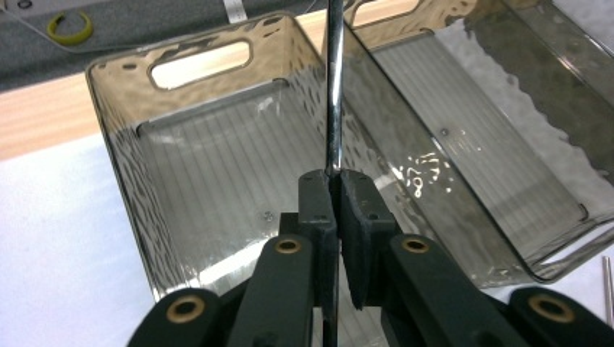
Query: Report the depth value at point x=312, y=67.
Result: 25.0 cm
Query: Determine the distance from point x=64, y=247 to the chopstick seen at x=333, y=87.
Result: 24.8 cm
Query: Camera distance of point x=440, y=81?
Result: 33.5 cm
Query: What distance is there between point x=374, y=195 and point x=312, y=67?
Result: 18.6 cm
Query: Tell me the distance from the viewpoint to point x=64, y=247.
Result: 23.1 cm
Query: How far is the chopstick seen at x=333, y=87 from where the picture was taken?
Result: 9.0 cm
